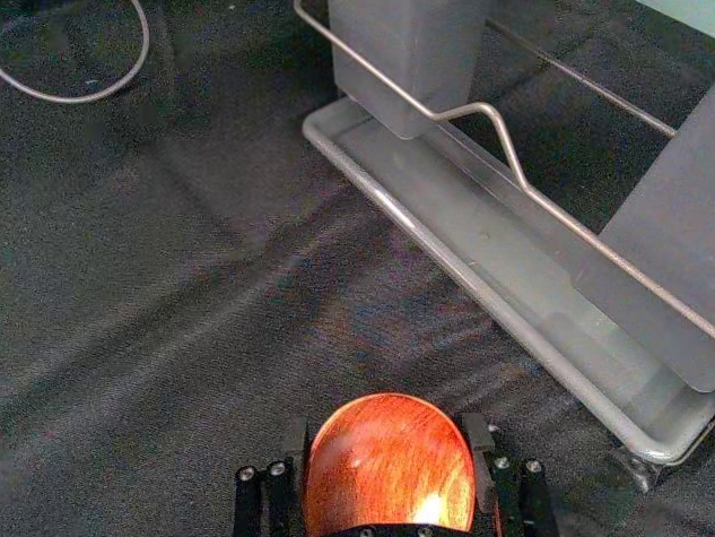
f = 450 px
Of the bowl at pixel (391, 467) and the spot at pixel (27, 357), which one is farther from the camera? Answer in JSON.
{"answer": "spot at pixel (27, 357)"}
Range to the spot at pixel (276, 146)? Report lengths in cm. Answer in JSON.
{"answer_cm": 27.2}
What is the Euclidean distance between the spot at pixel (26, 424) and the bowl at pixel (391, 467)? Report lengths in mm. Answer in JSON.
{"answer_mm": 161}
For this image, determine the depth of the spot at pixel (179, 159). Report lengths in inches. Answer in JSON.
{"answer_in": 10.5}
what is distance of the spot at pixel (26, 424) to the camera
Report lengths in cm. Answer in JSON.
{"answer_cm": 19.3}
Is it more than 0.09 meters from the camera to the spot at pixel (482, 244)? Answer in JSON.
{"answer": true}
